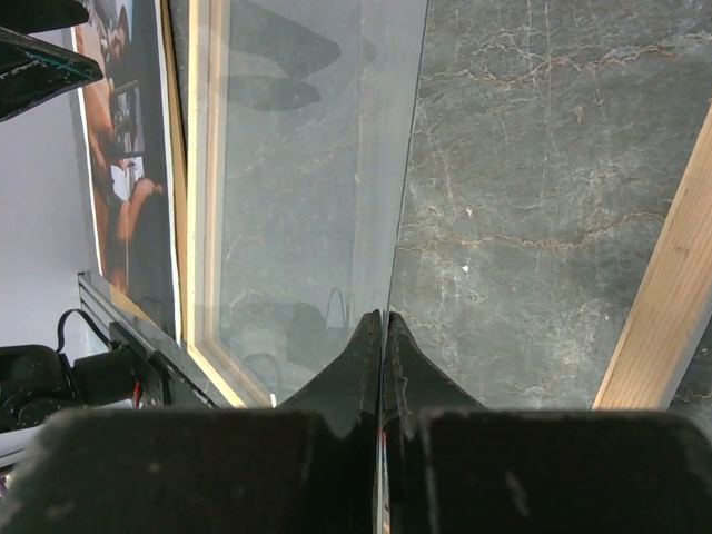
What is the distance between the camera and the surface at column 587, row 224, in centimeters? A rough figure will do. 16 centimeters
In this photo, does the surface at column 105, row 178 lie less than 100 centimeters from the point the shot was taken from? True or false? true
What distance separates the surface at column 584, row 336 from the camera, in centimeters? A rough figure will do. 17 centimeters
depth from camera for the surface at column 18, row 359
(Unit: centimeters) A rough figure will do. 53 centimeters
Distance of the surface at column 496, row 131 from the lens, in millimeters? 184 millimeters
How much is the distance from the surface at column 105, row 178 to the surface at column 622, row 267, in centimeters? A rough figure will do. 61 centimeters
